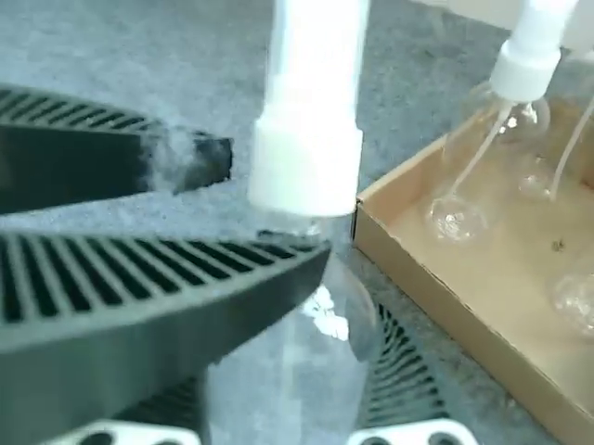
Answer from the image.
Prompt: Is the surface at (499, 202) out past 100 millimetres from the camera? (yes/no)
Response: Yes.

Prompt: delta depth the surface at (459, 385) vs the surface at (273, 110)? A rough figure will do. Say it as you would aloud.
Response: One hundred ten millimetres.

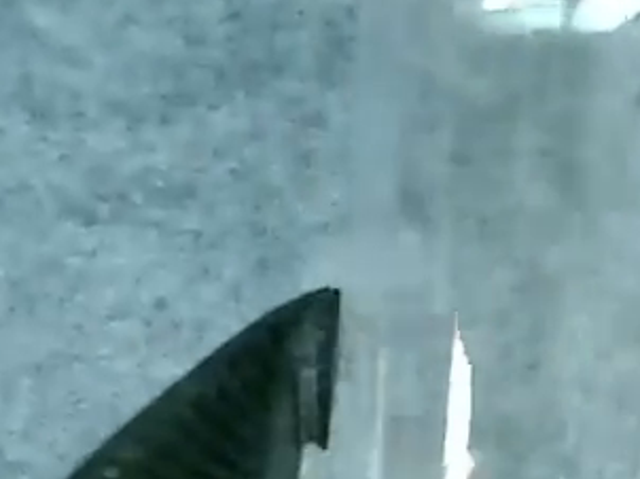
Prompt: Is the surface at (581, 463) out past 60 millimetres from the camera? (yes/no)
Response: Yes.

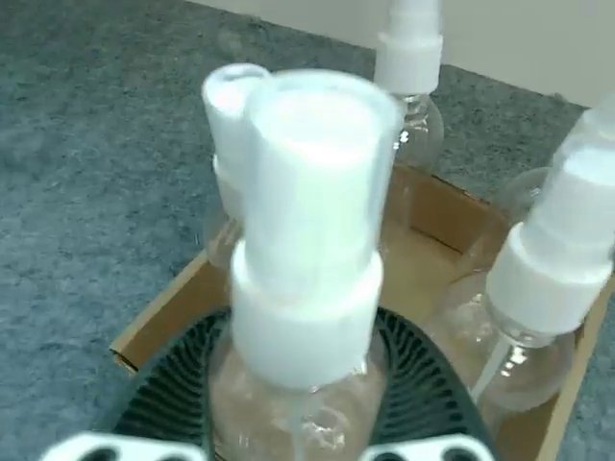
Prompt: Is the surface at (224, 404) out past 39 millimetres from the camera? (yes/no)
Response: Yes.

